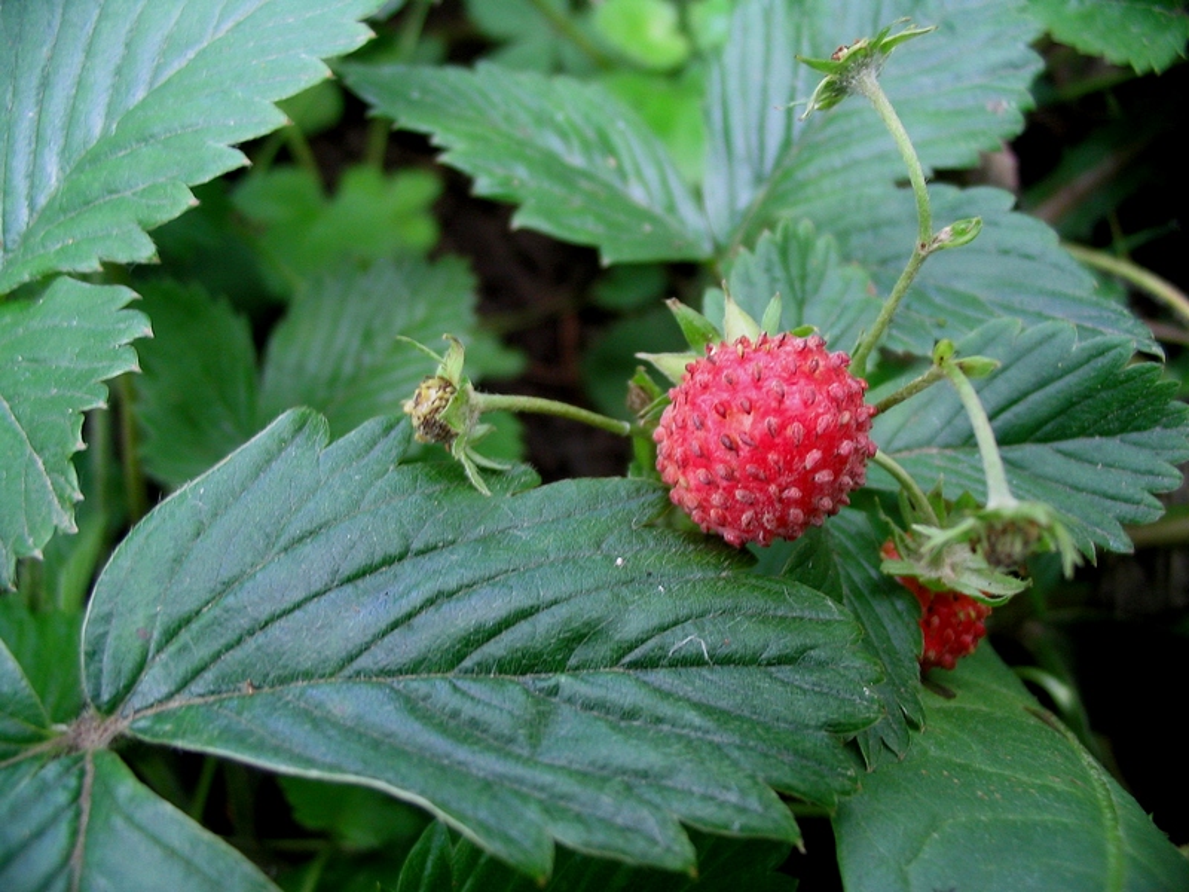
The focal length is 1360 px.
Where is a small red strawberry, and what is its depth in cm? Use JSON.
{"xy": [764, 437], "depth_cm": 8.3}
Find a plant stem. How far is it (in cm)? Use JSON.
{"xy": [925, 217], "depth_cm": 8.4}
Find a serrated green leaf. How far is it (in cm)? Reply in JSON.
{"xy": [477, 650], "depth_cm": 8.6}
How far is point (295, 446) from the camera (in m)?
0.092
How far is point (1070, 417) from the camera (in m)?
0.100
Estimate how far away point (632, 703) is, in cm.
8.5
